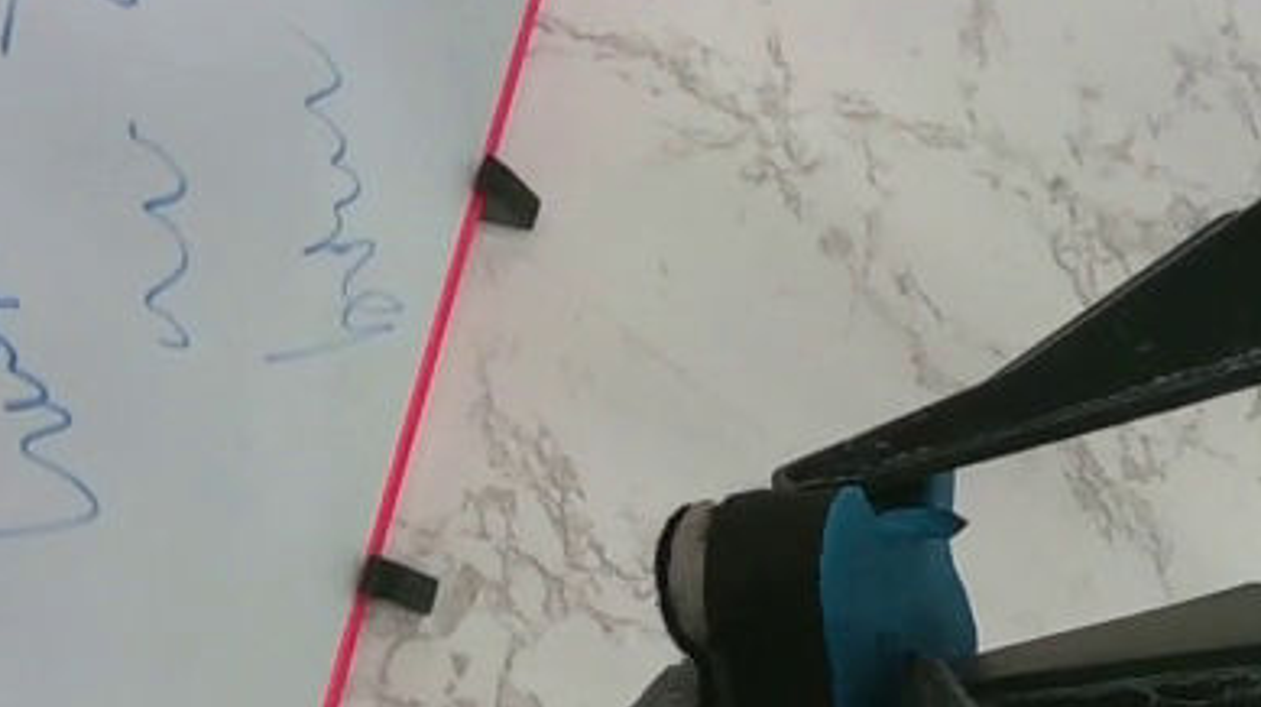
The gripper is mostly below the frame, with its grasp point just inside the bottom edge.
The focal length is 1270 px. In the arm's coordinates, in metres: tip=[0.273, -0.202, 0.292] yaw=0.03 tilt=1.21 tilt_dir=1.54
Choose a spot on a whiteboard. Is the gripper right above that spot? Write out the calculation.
Whiteboard: pixel (144, 34)
Spot straight below the gripper: (801, 691)
Offset right in the image ~ -0.150 m
Offset up in the image ~ 0.194 m
Image right, in the arm's axes = (cos(yaw), sin(yaw)) = (cos(0.03), sin(0.03)) = (1.000, 0.030)
Image up, in the arm's axes = (-sin(yaw), cos(yaw)) = (-0.030, 1.000)
Move = offset right * image right + offset up * image up = -0.150 * (1.000, 0.030) + 0.194 * (-0.030, 1.000) = (-0.156, 0.190) m
Goal = tip + move = (0.273, -0.202) + (-0.156, 0.190) = (0.117, -0.012) m
Length of the move = sqrt((-0.156)**2 + 0.190**2) = 0.246 m
Lined up (within 0.02 m)? 0.246 >= 0.02, so no
